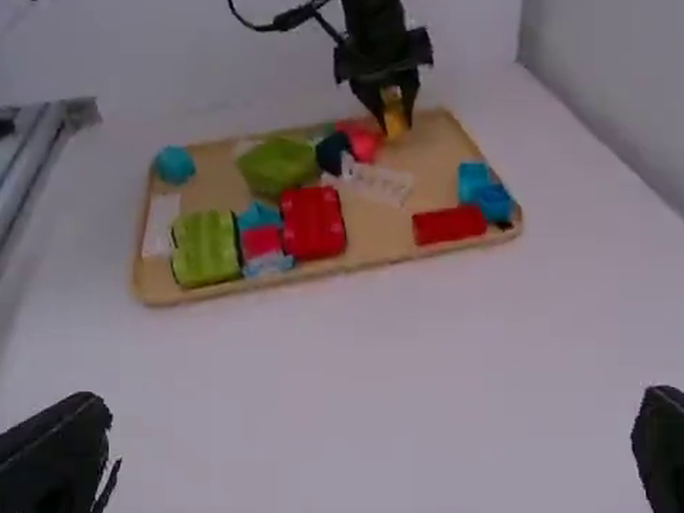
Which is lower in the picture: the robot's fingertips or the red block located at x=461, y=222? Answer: The robot's fingertips
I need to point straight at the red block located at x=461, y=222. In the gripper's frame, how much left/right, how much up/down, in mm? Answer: 83 millimeters to the right and 160 millimeters down
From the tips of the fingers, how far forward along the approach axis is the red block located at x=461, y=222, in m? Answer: About 0.401 meters
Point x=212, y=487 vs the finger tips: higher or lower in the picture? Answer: Lower
